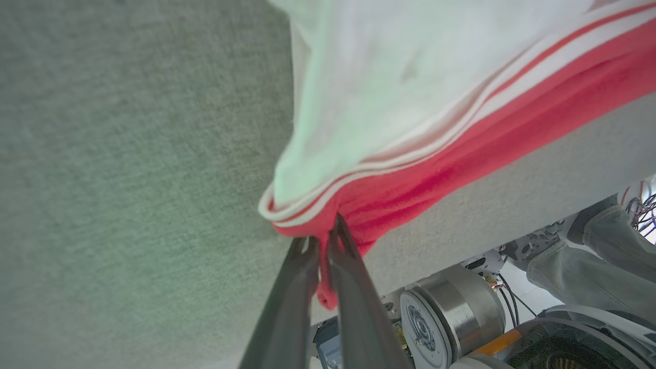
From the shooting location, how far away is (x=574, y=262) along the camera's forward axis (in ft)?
1.791

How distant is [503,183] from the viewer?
14.3 centimetres

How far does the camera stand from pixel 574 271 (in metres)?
0.536

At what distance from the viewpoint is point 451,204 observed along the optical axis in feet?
0.470

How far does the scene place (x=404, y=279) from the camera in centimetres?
17.4
